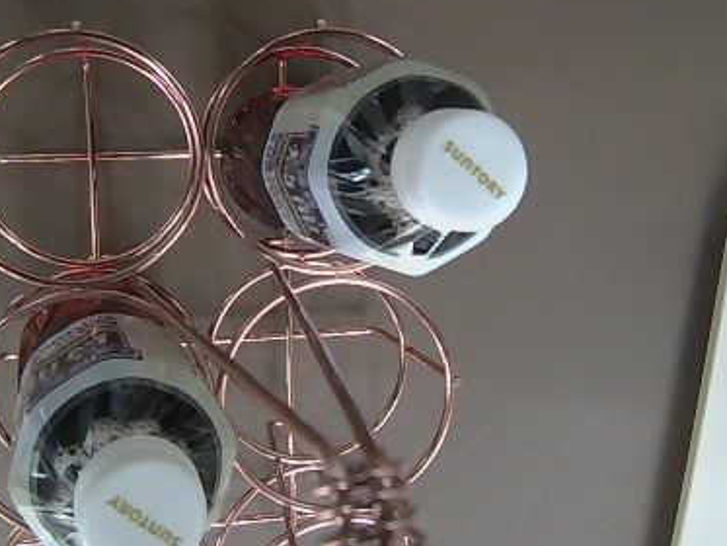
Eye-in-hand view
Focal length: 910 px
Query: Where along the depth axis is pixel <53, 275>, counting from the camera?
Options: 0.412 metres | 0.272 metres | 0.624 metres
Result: 0.412 metres
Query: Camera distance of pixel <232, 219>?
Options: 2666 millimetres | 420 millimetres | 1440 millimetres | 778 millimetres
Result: 420 millimetres
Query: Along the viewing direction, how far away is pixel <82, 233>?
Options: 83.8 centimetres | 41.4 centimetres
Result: 41.4 centimetres
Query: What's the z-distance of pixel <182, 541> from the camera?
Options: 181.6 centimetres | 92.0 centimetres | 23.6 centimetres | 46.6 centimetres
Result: 23.6 centimetres
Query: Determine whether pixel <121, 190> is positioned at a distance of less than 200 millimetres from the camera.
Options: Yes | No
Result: No
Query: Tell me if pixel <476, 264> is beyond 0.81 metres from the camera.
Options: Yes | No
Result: No
